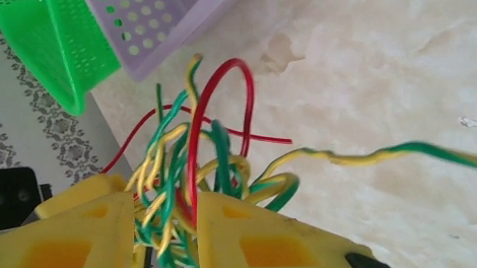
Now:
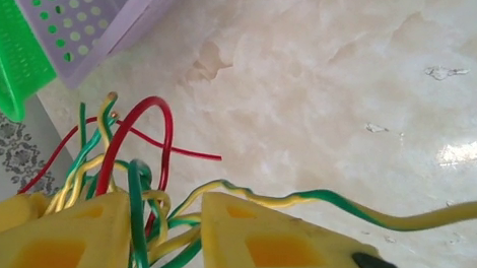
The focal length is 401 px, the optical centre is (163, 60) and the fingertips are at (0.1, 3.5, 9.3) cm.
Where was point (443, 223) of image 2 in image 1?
out of view
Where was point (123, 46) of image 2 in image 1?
[193, 36]
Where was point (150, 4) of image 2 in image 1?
out of view
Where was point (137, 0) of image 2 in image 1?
out of view
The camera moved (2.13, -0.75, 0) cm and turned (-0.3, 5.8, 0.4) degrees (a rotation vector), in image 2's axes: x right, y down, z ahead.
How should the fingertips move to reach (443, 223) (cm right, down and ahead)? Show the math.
Same point in image 1: out of view, so can't triangulate
Depth by eye ≈ 20.8 cm
Right of the camera ≈ 14.7 cm
Down from the camera ≈ 8.6 cm
From the fingertips = (right, down, depth) − fingertips = (14.7, 8.6, 20.8) − (0.1, 3.5, 9.3) = (14.6, 5.1, 11.5) cm
If I closed now, would that point be between the fingertips? no
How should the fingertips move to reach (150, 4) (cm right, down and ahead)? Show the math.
Same point in image 1: out of view, so can't triangulate
Depth by eye ≈ 20.8 cm
Right of the camera = (x − centre x) × depth / focal length = (150 − 163) × 20.8 / 401 = -0.7 cm
Down from the camera = (y − centre y) × depth / focal length = (4 − 60) × 20.8 / 401 = -2.9 cm
From the fingertips = (right, down, depth) − fingertips = (-0.7, -2.9, 20.8) − (0.1, 3.5, 9.3) = (-0.8, -6.4, 11.5) cm
If I closed now, would that point be between the fingertips? no
